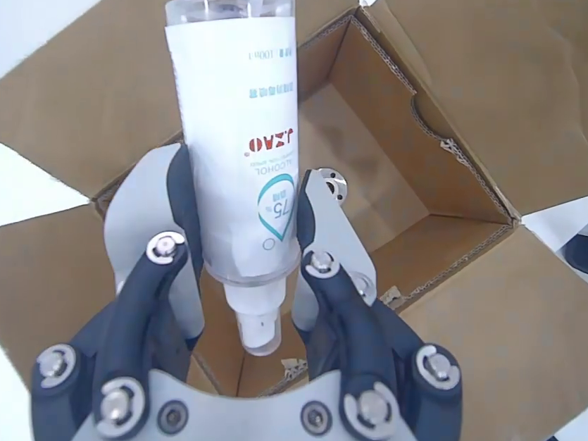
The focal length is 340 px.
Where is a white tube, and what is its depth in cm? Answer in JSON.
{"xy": [236, 61], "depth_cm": 9.5}
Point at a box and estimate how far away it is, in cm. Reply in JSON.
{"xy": [483, 95], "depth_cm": 24.6}
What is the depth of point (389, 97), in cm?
34.2
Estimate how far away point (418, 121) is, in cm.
31.6
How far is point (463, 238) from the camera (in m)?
0.299
